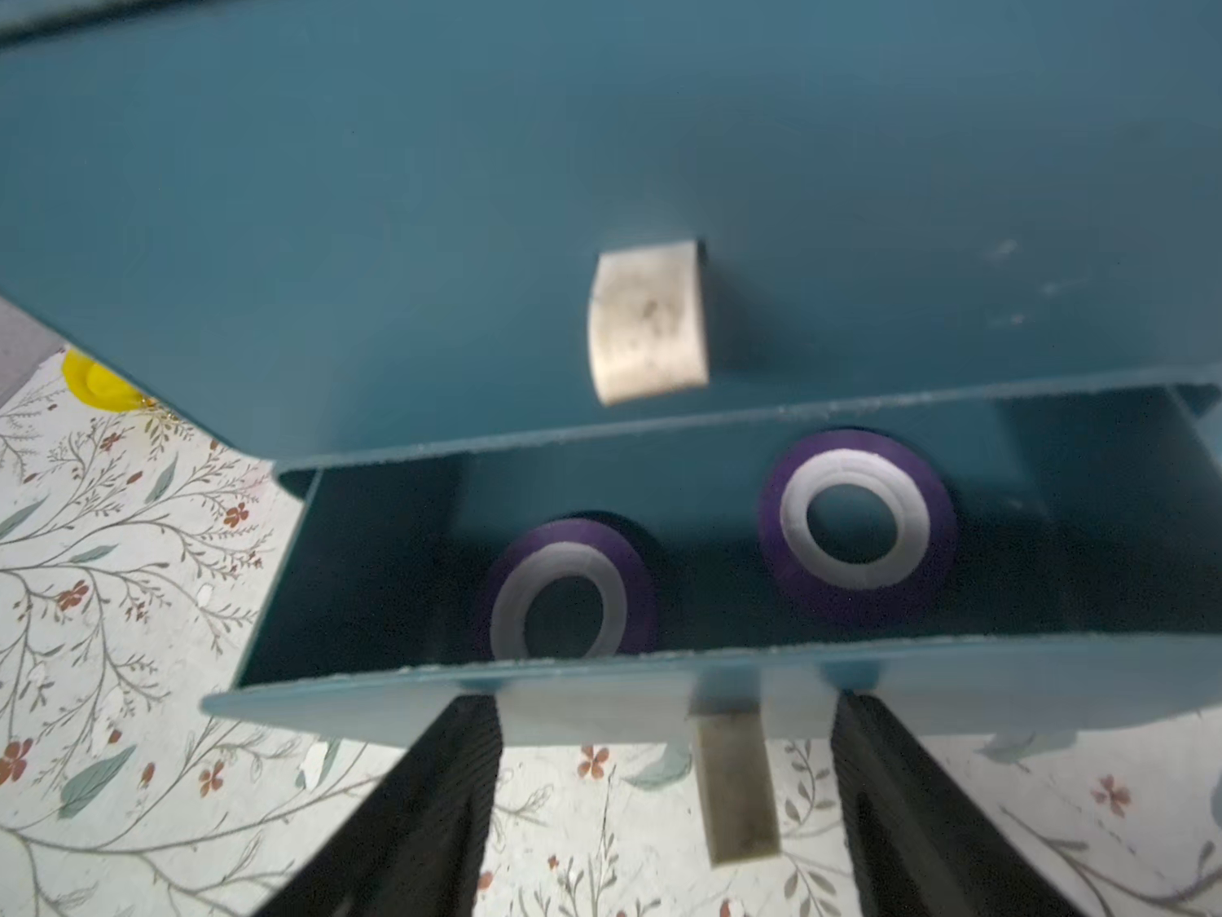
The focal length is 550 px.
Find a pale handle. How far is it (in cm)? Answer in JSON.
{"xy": [733, 784], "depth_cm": 10.3}
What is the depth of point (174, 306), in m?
0.08
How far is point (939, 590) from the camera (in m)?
0.14
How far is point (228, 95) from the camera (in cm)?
5.7
